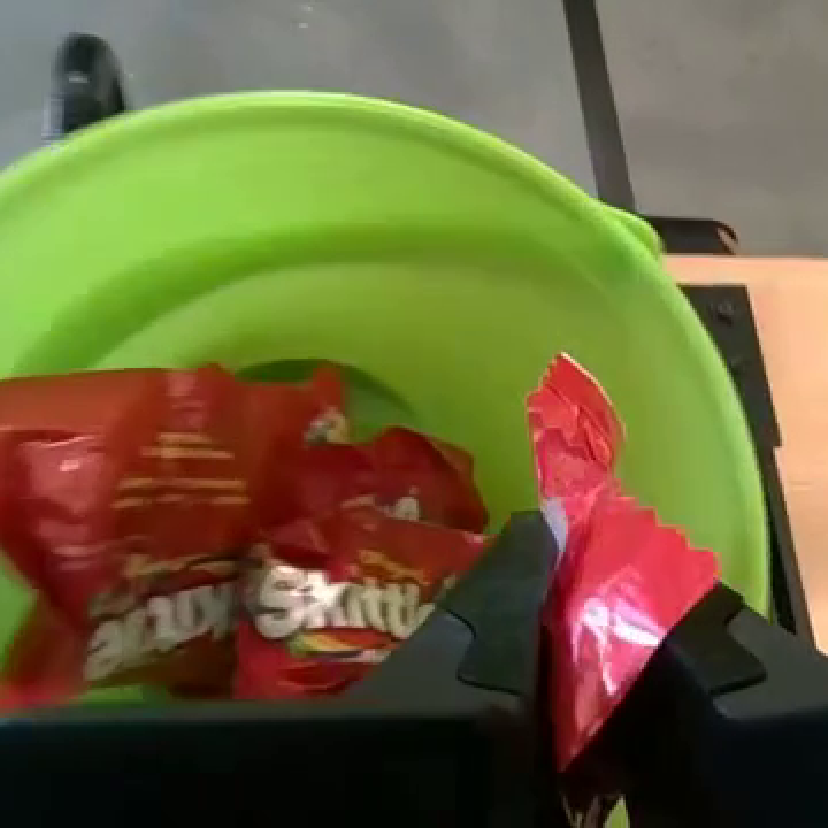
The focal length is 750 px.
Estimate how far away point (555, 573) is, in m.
0.082
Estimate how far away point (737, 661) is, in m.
0.063
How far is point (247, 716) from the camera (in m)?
0.034
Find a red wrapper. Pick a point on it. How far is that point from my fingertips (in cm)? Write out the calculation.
Where the fingertips would meet: pixel (576, 542), depth ≈ 10.9 cm
Red wrapper: pixel (606, 573), depth ≈ 7.9 cm
Ahead = object depth - fingertip depth = 7.9 - 10.9 = -3.0 cm
Right of the fingertips ≈ 0.0 cm
Down from the fingertips ≈ -0.2 cm
Total distance = √(ahead² + right² + down²) = √((-3.0)² + 0.0² + (-0.2)²) = 3.0 cm
